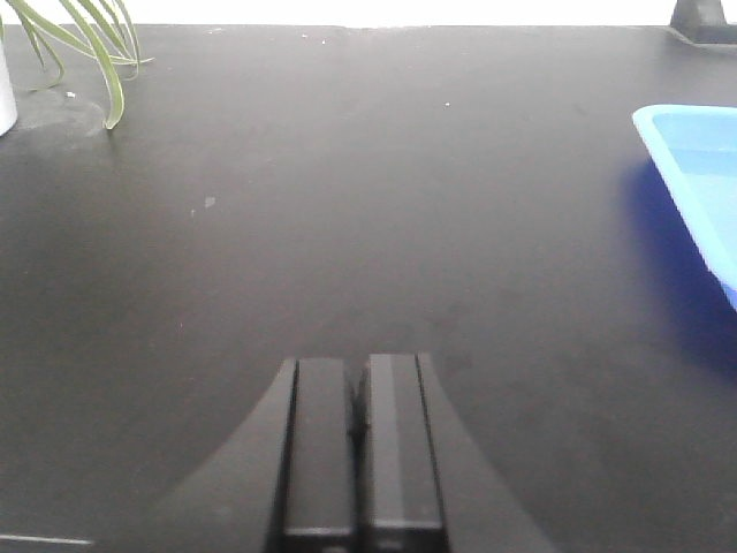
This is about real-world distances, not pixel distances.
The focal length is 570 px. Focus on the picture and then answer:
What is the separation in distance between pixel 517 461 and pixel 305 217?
0.745 ft

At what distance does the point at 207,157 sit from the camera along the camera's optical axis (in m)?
0.490

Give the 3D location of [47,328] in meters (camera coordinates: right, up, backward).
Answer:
(-0.174, -0.044, -0.324)

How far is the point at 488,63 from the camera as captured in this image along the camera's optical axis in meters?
0.665

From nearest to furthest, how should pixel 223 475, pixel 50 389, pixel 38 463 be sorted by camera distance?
1. pixel 223 475
2. pixel 38 463
3. pixel 50 389

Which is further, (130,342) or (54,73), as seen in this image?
(54,73)

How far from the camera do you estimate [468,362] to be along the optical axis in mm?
295

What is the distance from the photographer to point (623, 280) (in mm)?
347

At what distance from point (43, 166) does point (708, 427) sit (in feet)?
1.651

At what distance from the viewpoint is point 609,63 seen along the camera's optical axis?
65.7cm

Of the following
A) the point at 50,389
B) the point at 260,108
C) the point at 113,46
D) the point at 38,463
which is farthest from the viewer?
the point at 113,46

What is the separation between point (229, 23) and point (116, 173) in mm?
441

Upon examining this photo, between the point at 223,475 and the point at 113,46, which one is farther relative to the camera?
the point at 113,46

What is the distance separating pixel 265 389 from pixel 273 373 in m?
0.011

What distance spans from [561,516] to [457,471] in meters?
0.178

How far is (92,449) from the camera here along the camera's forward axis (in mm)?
258

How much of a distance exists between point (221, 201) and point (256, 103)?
19.1 cm

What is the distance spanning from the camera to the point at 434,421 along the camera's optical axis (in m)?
0.093

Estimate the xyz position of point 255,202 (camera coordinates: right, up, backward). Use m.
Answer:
(-0.076, 0.037, -0.430)

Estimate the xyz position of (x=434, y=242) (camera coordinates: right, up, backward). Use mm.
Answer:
(54, 6, -383)

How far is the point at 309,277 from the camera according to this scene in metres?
0.356

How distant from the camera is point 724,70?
62.9 cm

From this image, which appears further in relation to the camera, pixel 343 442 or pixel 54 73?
pixel 54 73
